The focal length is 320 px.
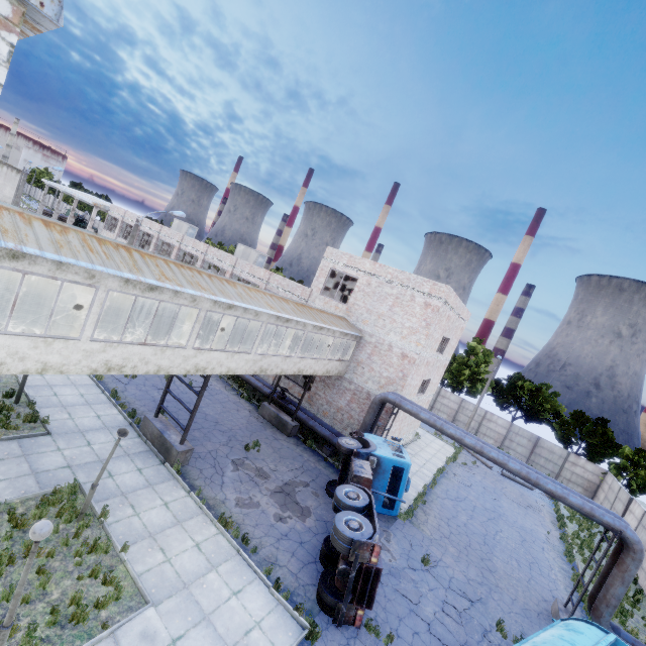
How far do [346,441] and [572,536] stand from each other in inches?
776

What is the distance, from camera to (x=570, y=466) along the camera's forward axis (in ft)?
114

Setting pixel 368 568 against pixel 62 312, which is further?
pixel 62 312

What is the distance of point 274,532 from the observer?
12.4m

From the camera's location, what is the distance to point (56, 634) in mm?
7082

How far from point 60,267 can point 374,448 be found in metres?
14.2

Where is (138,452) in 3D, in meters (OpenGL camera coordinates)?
(-7.71, -5.43, -13.52)

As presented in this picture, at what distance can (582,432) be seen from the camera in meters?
36.0

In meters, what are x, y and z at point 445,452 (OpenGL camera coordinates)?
(11.33, -11.98, -29.83)

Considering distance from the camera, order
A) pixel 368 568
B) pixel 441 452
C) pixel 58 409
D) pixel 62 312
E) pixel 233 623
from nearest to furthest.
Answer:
pixel 233 623 < pixel 368 568 < pixel 62 312 < pixel 58 409 < pixel 441 452

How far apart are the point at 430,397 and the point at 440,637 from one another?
1877 centimetres

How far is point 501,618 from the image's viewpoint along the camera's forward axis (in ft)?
42.1

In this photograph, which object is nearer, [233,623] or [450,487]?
[233,623]

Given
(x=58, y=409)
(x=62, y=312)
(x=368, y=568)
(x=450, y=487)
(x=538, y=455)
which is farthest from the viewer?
(x=538, y=455)

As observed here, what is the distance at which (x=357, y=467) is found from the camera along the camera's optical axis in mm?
13484

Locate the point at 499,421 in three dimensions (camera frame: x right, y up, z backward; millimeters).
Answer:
(21114, -11797, -38719)

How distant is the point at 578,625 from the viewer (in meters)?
10.4

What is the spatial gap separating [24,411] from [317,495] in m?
13.0

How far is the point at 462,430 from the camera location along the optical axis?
17.0 m

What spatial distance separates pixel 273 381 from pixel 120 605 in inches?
683

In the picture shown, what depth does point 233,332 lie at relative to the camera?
17.5 metres

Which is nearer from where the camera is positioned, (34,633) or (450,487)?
(34,633)

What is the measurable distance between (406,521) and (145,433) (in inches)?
532
